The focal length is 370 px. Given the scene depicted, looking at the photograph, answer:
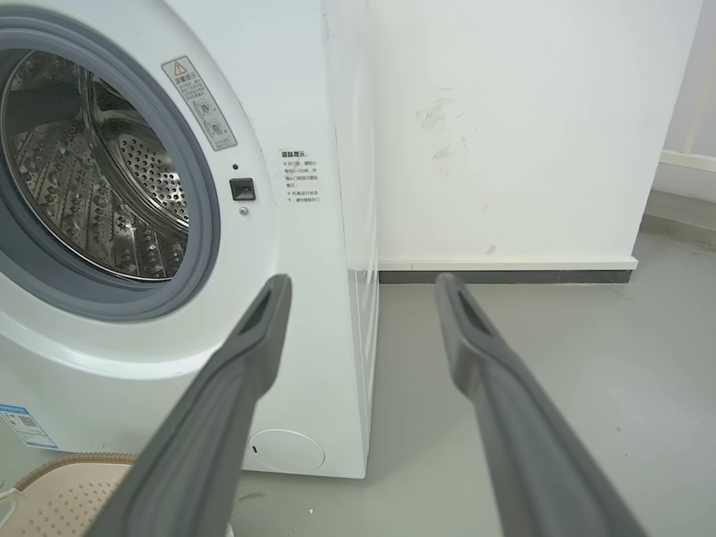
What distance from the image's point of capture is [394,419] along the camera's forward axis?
2.251ft

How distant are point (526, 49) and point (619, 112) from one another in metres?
0.258

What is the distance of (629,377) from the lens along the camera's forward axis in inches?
28.58

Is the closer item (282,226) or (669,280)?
(282,226)

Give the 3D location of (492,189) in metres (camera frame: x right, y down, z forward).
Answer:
(0.335, -0.199, 0.916)

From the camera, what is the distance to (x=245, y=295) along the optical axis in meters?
0.425

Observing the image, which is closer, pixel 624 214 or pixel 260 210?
pixel 260 210

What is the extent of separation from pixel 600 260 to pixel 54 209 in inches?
47.85

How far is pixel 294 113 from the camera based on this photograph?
30.1 centimetres

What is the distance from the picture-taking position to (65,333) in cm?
49.3

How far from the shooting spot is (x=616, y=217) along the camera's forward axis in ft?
2.991

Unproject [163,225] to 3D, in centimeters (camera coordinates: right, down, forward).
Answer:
(-43.1, -9.6, 80.9)

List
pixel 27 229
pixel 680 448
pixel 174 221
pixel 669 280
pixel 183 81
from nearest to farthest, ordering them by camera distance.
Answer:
pixel 183 81, pixel 27 229, pixel 680 448, pixel 174 221, pixel 669 280

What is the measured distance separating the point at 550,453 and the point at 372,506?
58.7 cm

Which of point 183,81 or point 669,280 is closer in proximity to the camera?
point 183,81

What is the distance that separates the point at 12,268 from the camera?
0.446 meters

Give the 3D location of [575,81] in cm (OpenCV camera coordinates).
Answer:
(47.4, -40.8, 78.6)

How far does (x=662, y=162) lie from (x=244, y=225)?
1.565 meters

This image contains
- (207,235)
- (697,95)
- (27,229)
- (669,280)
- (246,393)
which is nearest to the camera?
(246,393)

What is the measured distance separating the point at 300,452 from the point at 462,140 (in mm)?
744

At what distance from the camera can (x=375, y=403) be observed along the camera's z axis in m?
0.719

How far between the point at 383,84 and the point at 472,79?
0.197 m

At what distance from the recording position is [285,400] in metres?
0.485
